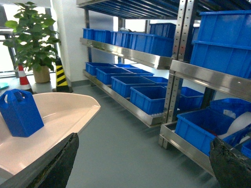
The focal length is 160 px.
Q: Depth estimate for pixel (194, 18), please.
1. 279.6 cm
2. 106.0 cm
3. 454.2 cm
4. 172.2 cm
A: 2.
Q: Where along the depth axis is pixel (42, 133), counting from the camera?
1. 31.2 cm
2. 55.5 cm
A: 1.
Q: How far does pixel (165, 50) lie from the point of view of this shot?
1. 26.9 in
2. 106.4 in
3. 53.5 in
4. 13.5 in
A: 3.
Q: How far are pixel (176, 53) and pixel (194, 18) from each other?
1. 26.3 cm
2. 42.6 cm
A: 1.
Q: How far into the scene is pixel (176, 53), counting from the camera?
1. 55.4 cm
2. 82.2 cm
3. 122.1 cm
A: 3.
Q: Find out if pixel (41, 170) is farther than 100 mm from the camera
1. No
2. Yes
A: 1.
